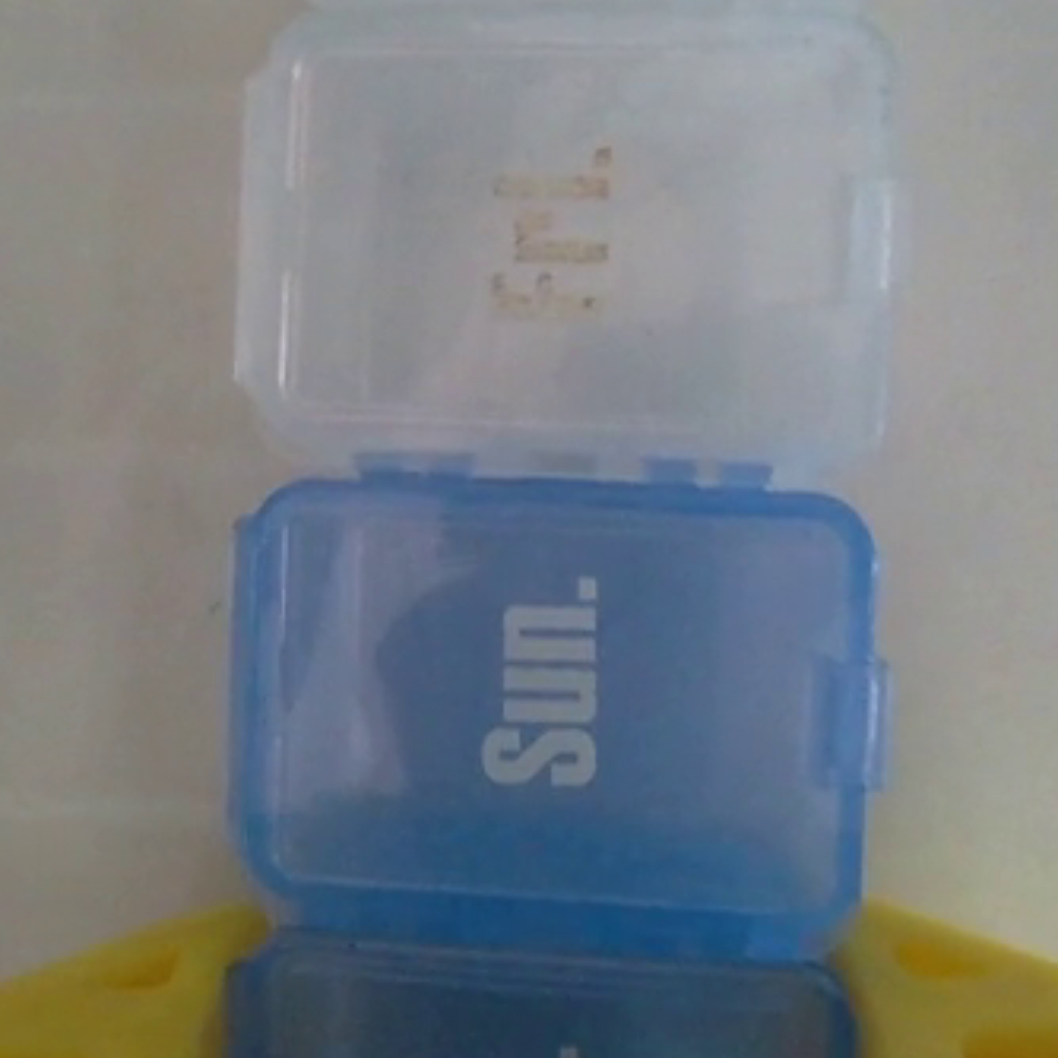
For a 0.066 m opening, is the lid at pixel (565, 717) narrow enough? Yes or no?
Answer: yes
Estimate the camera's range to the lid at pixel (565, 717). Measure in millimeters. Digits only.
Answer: 76
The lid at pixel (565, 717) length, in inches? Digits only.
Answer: 1.6
